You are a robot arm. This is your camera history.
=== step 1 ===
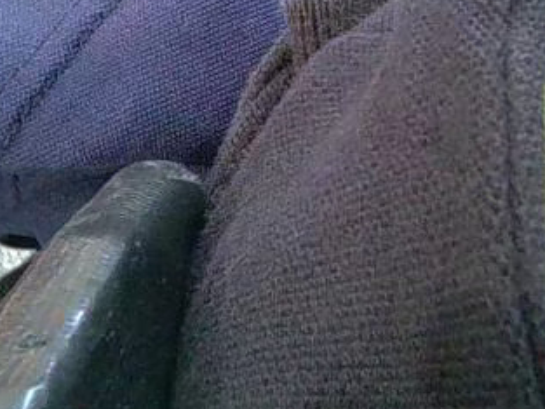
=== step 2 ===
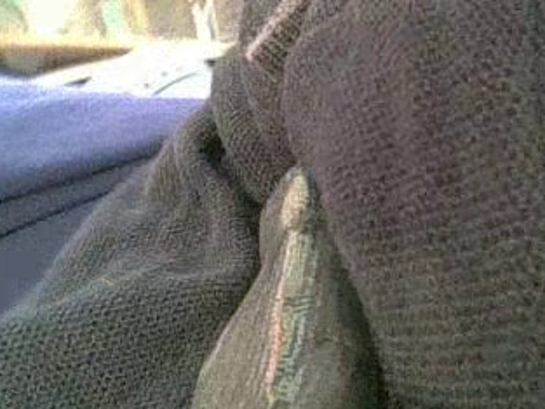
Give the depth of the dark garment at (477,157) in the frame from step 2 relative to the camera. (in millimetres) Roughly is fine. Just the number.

57

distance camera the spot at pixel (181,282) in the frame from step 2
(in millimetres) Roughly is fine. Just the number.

102

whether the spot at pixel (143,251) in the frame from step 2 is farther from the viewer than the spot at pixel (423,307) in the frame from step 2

Yep

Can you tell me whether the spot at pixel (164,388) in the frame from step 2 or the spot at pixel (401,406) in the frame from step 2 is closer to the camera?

spot at pixel (401,406) in the frame from step 2

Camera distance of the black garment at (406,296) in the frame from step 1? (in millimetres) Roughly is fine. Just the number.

61

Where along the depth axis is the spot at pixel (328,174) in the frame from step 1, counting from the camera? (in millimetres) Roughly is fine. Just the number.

72

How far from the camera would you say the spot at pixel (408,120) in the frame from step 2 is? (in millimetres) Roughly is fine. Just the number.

62

